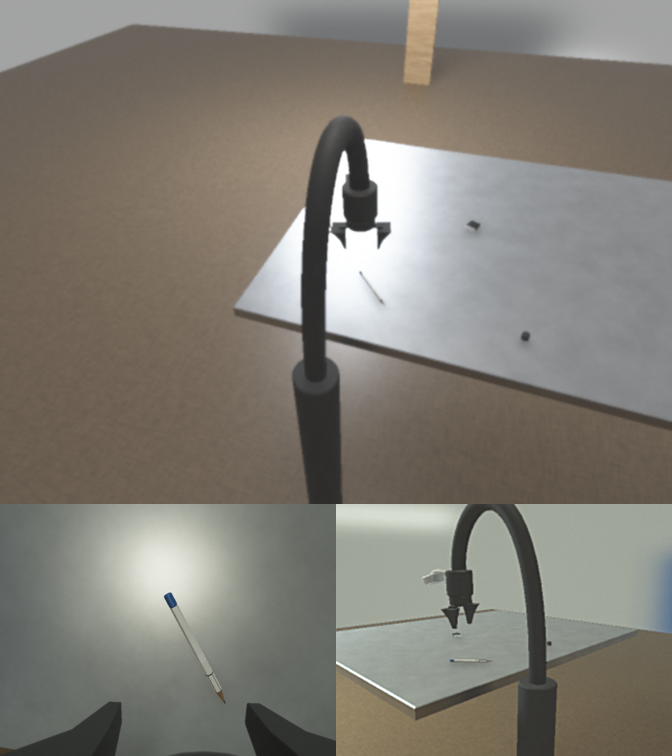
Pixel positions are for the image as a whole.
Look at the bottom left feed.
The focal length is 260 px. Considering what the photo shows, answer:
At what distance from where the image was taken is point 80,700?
25.5 cm

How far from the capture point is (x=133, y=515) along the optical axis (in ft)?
0.685

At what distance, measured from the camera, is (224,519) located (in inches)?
8.40

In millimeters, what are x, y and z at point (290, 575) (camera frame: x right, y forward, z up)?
(108, 230, 48)

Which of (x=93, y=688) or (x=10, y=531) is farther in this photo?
(x=93, y=688)

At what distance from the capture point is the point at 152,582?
0.225m

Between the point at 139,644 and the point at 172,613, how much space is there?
1.70 inches

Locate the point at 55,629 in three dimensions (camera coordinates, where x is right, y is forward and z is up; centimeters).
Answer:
(-10.0, 23.3, 0.0)

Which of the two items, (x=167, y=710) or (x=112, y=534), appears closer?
(x=112, y=534)

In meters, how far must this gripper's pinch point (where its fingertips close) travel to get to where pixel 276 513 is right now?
0.179

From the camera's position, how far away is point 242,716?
0.271 m

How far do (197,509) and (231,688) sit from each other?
0.168 m

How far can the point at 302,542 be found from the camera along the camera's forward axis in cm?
22.2

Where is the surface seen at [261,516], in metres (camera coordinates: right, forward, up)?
(0.077, 0.214, 0.093)

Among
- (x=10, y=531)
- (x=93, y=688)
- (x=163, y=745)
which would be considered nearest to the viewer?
(x=10, y=531)

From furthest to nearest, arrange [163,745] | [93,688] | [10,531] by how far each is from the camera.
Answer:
[163,745] → [93,688] → [10,531]

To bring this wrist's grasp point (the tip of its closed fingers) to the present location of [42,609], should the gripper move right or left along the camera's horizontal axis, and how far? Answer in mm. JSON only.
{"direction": "left", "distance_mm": 118}

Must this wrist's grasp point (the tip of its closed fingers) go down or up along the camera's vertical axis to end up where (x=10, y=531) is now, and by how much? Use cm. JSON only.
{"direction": "up", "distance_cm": 12.1}

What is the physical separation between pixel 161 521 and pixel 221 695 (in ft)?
0.553

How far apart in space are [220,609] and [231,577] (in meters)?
0.030

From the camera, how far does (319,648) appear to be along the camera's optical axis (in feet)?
0.826

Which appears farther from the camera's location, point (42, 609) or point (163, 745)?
point (163, 745)

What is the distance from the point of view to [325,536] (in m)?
0.221

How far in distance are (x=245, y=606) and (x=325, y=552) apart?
81 mm

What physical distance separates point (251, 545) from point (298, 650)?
111 millimetres

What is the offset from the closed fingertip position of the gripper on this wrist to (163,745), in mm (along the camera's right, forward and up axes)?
(-13, 141, -79)

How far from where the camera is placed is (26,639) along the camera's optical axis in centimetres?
23.5
